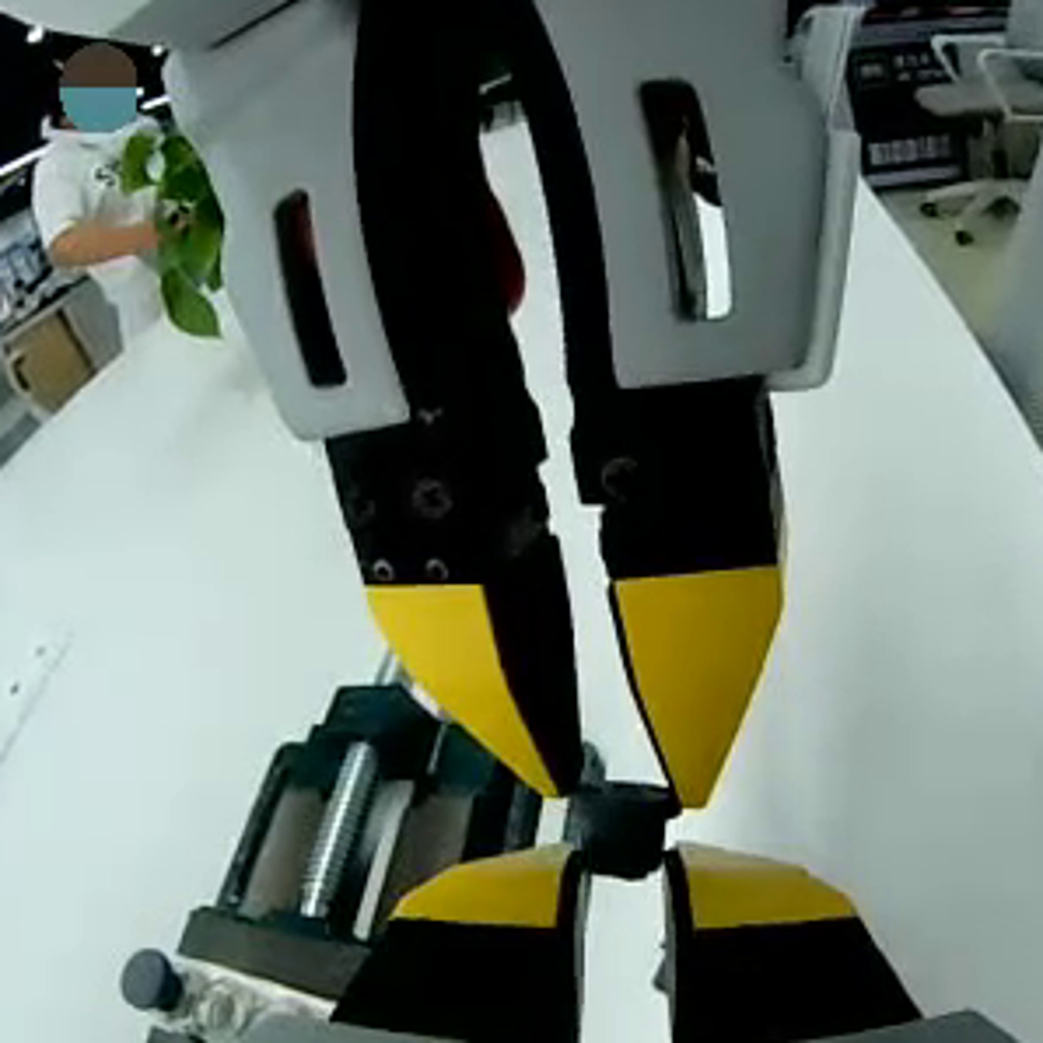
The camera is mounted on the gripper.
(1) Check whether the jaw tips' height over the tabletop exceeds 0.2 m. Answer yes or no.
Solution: No
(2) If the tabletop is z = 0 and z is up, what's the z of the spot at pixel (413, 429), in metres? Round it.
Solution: Its height is 0.16 m.
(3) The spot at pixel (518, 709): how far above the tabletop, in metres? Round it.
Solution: Its height is 0.12 m.
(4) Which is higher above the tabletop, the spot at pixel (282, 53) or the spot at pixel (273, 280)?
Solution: It's the spot at pixel (282, 53).
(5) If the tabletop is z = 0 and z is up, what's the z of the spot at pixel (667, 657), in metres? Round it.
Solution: Its height is 0.13 m.
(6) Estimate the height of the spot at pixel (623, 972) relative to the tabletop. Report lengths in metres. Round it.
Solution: It's 0.00 m up.
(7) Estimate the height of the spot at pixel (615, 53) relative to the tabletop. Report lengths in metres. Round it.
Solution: It's 0.20 m up.
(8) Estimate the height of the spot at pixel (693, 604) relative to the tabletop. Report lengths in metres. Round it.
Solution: Its height is 0.14 m.
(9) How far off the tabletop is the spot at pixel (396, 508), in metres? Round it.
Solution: It's 0.15 m up.
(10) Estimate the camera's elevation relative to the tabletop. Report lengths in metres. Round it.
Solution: The camera is at 0.20 m.
